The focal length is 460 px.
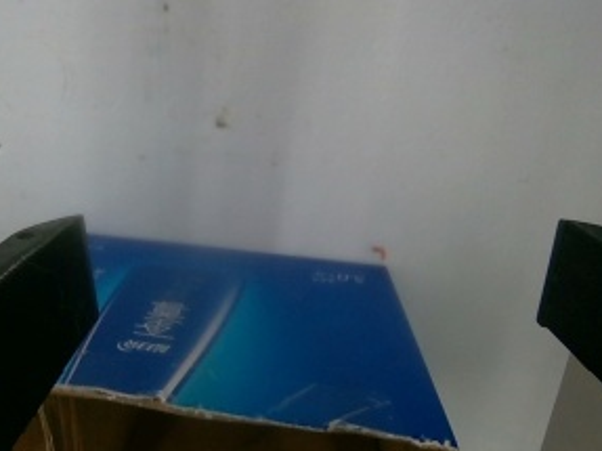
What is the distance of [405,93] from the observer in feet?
0.931

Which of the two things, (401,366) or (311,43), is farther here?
(311,43)

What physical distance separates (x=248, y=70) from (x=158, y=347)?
0.174 metres

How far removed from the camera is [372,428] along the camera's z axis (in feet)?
0.541

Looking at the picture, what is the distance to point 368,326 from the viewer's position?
23.4cm

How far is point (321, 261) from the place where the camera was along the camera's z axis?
313mm

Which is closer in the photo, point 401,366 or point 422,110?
point 401,366

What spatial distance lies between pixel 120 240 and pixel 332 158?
155mm

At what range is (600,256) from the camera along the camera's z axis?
0.084 metres

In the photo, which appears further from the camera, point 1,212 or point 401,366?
point 1,212

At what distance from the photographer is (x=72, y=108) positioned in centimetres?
28.5

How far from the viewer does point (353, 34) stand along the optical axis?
0.273 metres

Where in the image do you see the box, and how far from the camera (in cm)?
[277,332], 21.8 cm

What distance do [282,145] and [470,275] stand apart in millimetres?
158

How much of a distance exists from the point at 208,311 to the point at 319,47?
6.64 inches

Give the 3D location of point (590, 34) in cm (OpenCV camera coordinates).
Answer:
(16.9, -11.2, 27.4)

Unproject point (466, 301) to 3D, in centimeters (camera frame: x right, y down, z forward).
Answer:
(11.6, 5.3, 32.9)

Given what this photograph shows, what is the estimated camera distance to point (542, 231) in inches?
12.30
